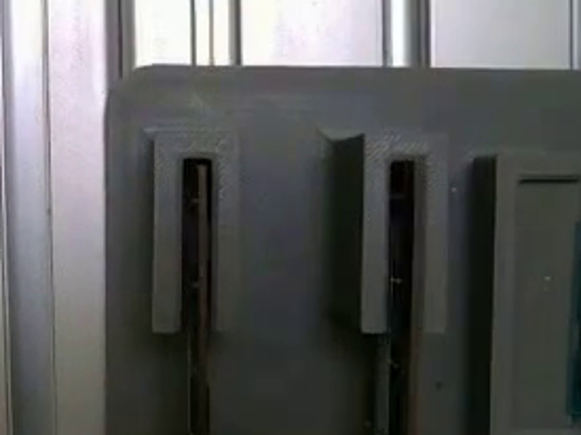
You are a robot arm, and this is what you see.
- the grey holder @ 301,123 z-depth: 16.3 centimetres
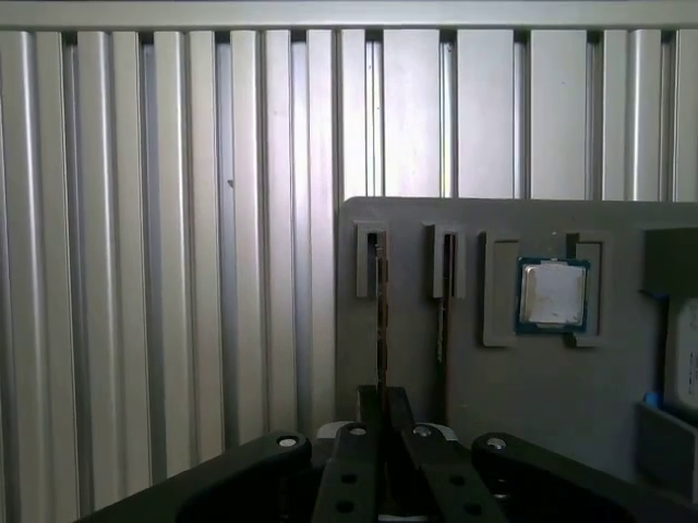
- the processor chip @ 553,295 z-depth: 20.8 centimetres
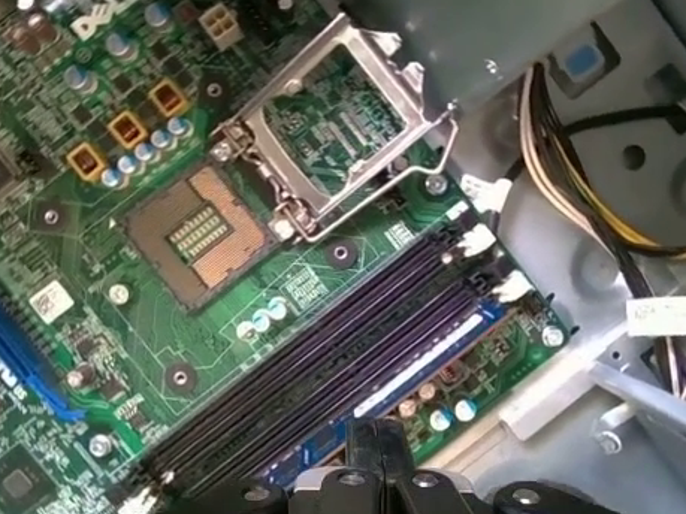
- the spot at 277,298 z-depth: 21.7 centimetres
